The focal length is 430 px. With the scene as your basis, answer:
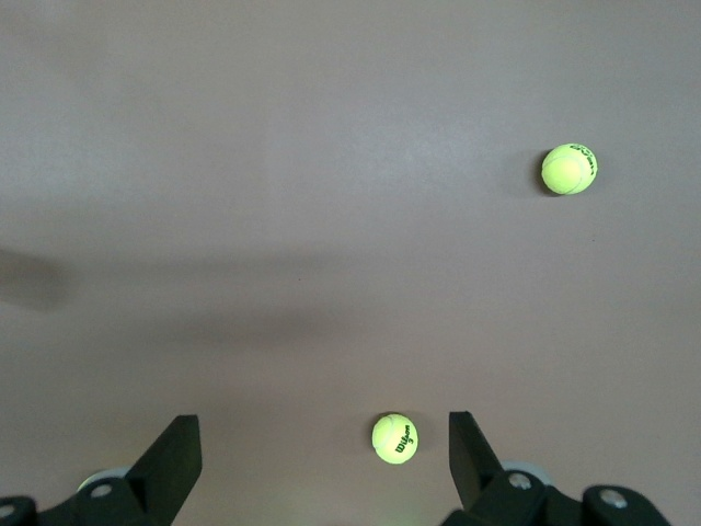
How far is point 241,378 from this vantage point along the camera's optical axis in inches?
26.05

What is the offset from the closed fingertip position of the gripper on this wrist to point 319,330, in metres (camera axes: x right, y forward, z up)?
(-0.041, 0.483, -0.040)

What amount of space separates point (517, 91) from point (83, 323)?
0.723m

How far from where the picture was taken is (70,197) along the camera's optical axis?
61.0 cm

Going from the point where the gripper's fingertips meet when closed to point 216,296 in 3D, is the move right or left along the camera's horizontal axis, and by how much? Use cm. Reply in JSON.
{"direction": "left", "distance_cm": 19.5}

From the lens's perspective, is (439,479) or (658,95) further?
(439,479)

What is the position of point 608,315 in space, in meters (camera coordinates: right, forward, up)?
(0.388, 0.639, -0.076)

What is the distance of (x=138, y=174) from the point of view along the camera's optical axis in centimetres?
60.4

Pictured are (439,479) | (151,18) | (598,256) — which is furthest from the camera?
(439,479)

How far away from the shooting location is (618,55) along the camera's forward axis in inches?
22.44

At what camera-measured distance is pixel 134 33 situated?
1.865 ft

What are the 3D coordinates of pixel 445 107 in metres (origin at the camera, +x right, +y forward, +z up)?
(0.127, 0.585, 0.217)

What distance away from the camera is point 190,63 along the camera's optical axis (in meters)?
0.575

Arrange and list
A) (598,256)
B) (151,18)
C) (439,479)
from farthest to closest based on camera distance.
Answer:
(439,479) > (598,256) > (151,18)

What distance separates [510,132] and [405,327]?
31.8 cm

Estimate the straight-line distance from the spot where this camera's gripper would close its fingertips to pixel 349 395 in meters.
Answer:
0.523

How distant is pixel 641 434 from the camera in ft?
2.218

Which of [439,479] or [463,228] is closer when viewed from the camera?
[463,228]

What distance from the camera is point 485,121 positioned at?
0.588m

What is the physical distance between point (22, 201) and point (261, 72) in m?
0.396

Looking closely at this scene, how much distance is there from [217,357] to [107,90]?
0.414m

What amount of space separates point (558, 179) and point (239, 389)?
55.7cm

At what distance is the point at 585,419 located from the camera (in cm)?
67.2

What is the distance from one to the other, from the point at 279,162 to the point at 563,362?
0.525m

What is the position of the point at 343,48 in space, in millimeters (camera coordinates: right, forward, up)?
(-13, 571, 292)

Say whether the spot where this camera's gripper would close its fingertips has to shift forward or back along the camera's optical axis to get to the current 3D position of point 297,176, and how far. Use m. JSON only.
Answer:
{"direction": "forward", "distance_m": 0.440}

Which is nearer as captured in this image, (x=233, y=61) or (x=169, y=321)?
(x=233, y=61)
